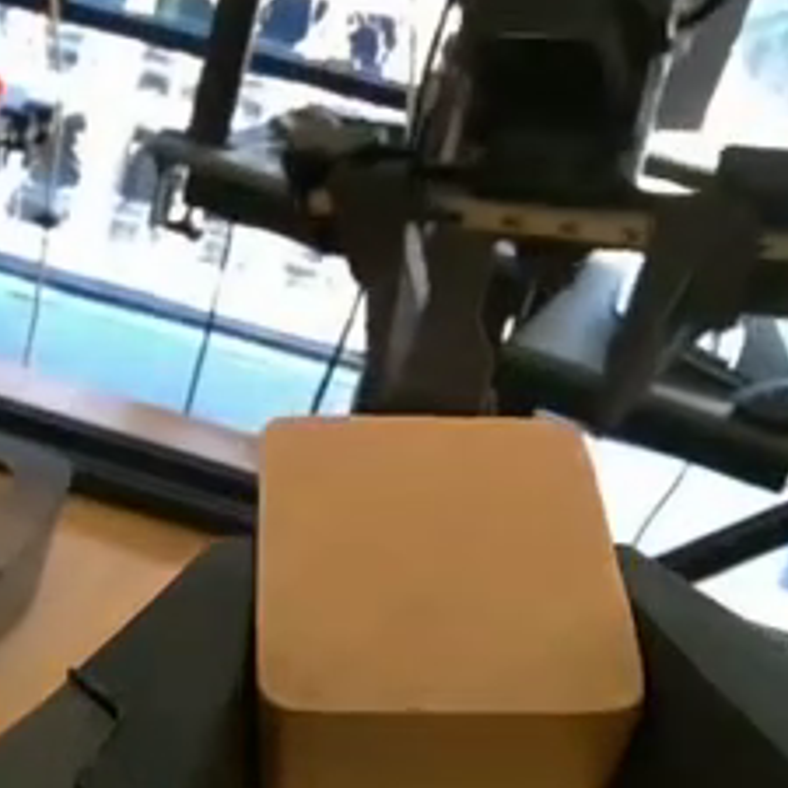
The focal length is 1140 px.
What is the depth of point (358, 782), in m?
0.091
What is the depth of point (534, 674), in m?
0.085
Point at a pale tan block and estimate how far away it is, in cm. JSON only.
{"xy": [450, 656], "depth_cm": 8.6}
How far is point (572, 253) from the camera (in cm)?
40.4
